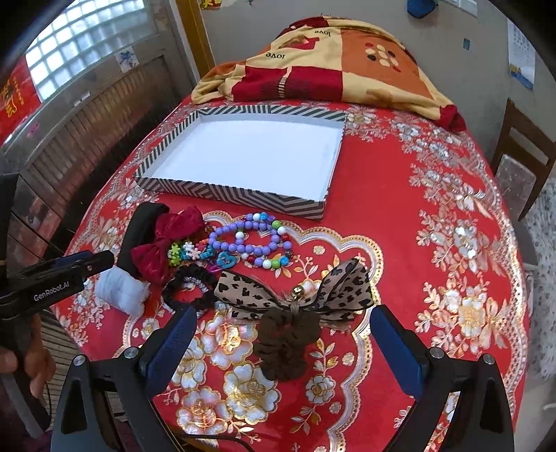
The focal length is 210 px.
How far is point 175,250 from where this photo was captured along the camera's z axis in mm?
235

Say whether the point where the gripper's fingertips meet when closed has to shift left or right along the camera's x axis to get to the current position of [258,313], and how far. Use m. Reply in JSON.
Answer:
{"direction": "left", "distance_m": 0.021}

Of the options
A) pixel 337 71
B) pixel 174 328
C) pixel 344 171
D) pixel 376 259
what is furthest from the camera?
pixel 337 71

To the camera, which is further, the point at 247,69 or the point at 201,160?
the point at 247,69

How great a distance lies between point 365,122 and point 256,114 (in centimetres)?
22.1

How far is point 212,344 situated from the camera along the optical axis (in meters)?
0.195

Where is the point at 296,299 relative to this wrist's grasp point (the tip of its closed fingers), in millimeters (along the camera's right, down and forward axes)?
(14, 13, 70)

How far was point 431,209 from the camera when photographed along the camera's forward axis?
242 millimetres

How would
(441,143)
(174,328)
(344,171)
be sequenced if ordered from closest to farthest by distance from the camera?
(174,328) < (344,171) < (441,143)

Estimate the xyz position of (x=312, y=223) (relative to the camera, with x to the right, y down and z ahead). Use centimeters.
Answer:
(3.8, -2.8, 25.0)

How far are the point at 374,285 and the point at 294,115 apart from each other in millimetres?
330

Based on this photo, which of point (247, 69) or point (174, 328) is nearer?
point (174, 328)

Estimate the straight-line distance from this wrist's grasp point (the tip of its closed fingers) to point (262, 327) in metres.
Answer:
0.057

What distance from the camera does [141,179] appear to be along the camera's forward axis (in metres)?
0.292

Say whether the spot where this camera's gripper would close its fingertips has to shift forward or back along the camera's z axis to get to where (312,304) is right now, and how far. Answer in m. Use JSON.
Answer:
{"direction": "forward", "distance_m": 0.054}

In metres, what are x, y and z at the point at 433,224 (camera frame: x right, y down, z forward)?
(0.203, -0.029, 0.230)

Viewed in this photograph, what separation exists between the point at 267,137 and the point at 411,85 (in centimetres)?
42.5

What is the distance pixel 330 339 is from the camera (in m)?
0.186

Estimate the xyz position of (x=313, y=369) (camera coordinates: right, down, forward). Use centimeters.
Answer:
(3.1, 11.4, 17.4)

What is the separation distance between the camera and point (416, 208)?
0.803 ft

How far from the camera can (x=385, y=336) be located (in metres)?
0.089

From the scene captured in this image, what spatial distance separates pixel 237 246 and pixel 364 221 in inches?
5.92

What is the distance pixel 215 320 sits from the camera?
207mm

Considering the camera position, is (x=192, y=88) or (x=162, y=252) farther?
(x=192, y=88)

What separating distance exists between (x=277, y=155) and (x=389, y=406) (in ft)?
1.179

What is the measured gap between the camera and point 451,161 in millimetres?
288

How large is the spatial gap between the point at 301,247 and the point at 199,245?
11.5 centimetres
